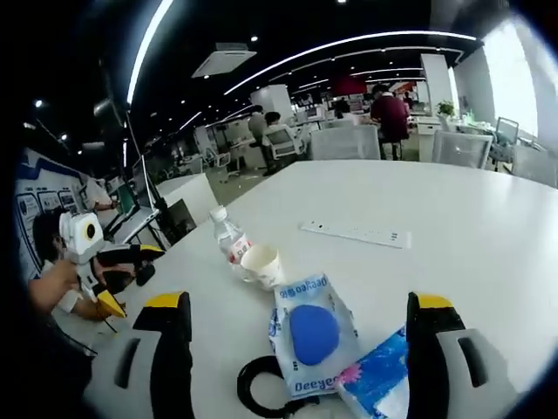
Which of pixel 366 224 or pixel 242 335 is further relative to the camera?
pixel 366 224

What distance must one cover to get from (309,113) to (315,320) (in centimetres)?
360.4

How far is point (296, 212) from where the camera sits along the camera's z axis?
61.6cm

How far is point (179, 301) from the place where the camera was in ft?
0.263

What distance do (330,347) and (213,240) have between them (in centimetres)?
51.4

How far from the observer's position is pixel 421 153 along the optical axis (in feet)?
6.979

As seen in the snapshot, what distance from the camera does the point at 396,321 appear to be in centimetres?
22.7

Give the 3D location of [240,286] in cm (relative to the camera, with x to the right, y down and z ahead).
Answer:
(-12.2, 17.0, 38.6)

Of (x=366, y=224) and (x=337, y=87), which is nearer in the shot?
(x=366, y=224)

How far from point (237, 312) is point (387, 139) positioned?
98.66 inches

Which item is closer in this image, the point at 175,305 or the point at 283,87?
the point at 175,305

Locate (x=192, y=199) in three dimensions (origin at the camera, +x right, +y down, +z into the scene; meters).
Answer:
(-1.100, -0.143, 1.780)

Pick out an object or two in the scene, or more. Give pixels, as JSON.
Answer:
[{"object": "bench", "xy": [453, 209]}]

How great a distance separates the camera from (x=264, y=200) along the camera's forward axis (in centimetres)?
76.8

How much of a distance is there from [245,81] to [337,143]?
4431 millimetres

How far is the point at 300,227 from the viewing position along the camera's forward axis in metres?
0.535

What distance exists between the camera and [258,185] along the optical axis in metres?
0.963

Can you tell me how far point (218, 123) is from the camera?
5.345 metres
